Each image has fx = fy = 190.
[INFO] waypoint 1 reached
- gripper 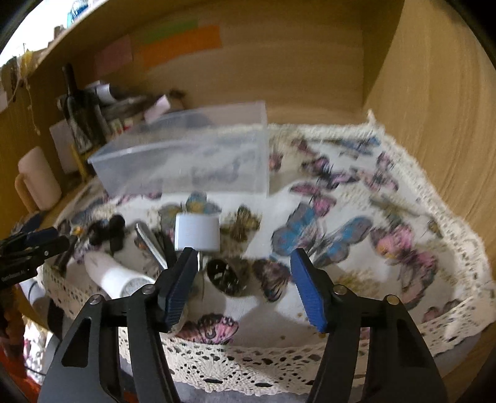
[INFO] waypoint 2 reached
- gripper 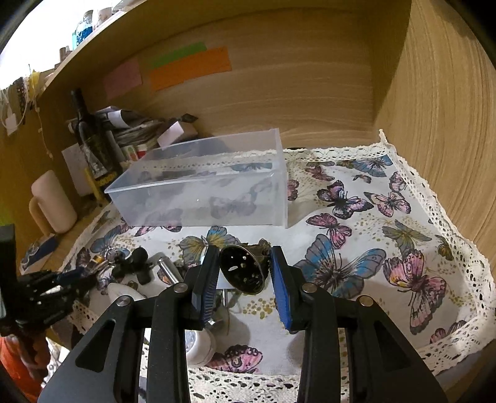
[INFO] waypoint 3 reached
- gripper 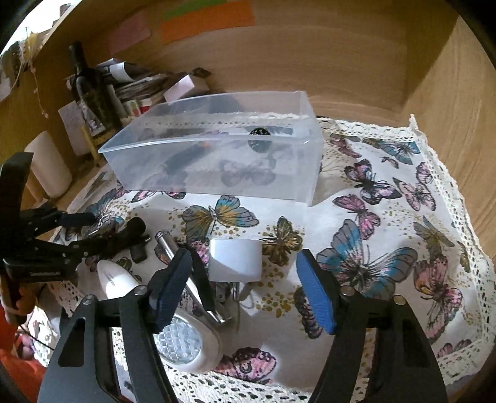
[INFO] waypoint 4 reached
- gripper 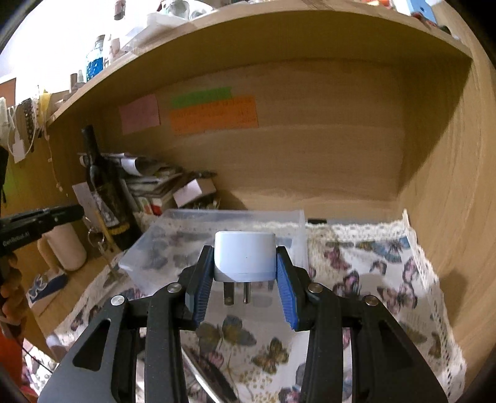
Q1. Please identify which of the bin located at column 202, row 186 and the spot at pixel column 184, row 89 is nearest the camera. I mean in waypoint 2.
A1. The bin located at column 202, row 186.

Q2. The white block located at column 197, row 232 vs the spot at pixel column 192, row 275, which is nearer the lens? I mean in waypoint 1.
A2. The spot at pixel column 192, row 275.

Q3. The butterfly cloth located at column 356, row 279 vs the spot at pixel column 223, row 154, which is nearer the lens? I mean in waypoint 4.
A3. The butterfly cloth located at column 356, row 279.

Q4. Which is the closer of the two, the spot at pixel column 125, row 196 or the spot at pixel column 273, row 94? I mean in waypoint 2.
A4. The spot at pixel column 125, row 196.

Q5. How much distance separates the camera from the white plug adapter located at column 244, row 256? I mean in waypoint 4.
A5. 10.3 cm.

